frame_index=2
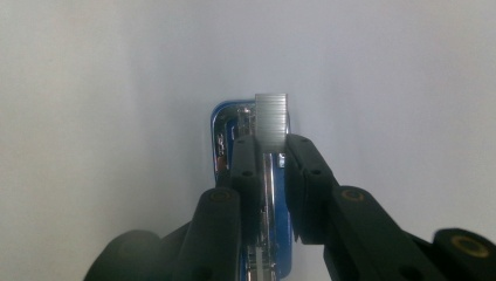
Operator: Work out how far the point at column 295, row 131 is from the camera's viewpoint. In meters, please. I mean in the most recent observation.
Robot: 0.19 m.
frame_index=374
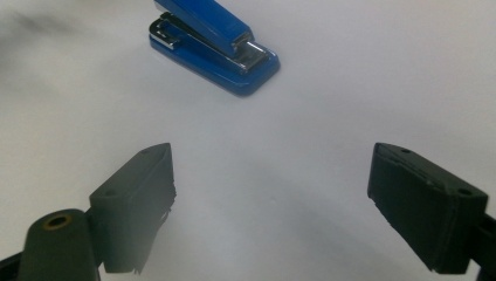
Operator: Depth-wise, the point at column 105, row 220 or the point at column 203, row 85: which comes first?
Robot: The point at column 105, row 220.
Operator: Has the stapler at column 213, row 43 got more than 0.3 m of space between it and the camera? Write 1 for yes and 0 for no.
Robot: 0
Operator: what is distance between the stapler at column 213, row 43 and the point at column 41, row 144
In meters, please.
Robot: 0.16 m.
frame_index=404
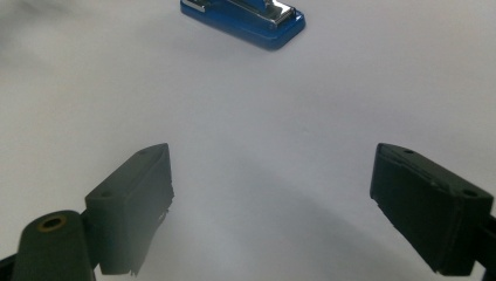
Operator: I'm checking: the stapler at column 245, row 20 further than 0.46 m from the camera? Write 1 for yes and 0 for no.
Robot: 0
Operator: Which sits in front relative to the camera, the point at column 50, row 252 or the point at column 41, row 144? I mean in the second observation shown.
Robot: The point at column 50, row 252.
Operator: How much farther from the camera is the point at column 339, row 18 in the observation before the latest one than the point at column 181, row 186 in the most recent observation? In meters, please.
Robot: 0.09 m.
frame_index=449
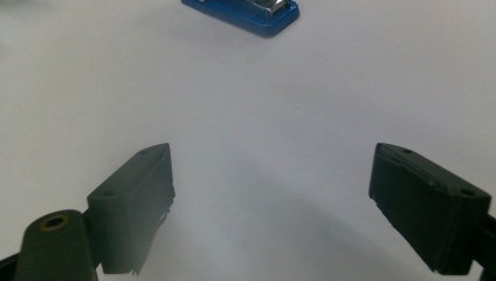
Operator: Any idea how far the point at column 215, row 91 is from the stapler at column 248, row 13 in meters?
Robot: 0.09 m.
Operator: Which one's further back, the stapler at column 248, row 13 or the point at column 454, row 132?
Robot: The stapler at column 248, row 13.
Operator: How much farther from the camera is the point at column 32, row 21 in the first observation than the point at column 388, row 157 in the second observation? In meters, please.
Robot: 0.10 m.
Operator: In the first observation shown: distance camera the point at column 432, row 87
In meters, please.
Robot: 0.19 m.
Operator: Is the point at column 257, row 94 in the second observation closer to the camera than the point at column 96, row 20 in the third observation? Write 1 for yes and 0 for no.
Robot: 1
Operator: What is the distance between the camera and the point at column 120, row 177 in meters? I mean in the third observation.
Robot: 0.07 m.
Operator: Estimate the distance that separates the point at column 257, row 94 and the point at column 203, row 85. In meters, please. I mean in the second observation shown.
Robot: 0.05 m.
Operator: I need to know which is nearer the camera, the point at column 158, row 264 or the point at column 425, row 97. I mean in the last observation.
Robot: The point at column 158, row 264.
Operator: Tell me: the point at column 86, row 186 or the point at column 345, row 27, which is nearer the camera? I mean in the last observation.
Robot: The point at column 86, row 186.
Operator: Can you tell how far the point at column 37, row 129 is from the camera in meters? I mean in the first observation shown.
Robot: 0.19 m.
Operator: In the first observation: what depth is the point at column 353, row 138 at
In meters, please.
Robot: 0.19 m.
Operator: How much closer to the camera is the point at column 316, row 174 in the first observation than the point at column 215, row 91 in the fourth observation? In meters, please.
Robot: 0.12 m.
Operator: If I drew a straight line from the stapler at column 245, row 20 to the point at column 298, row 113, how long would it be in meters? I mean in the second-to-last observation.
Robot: 0.10 m.
